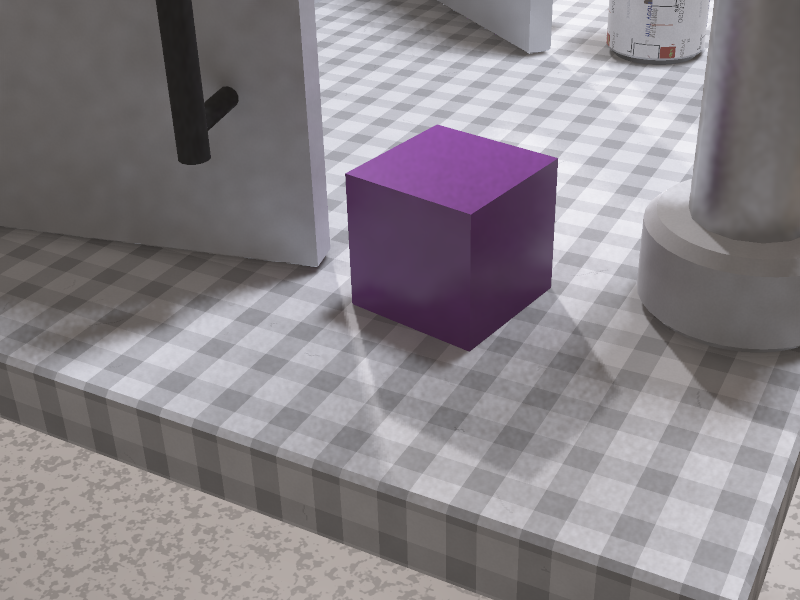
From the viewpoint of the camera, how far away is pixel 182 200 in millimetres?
416

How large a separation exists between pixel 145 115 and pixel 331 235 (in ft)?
0.283

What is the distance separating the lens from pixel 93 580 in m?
1.153

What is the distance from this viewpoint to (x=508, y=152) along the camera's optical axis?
1.247 feet

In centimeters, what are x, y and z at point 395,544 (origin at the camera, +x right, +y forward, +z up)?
(-0.1, 32.1, -7.1)

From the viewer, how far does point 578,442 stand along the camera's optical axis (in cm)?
32.7

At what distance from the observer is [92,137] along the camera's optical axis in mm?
413

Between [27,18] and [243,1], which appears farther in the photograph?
[27,18]

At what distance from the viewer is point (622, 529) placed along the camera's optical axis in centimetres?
29.5

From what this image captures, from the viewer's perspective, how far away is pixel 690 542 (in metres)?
0.291

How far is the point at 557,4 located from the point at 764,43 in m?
0.386

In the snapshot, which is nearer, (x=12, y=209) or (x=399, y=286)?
(x=399, y=286)

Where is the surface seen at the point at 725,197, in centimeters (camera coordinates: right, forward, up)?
(10.3, 35.3, 3.3)

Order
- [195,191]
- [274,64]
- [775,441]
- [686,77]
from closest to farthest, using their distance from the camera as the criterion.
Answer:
[775,441] → [274,64] → [195,191] → [686,77]

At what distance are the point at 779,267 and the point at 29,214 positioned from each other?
11.13 inches

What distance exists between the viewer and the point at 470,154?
0.380 metres

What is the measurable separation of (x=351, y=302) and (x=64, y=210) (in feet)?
0.411
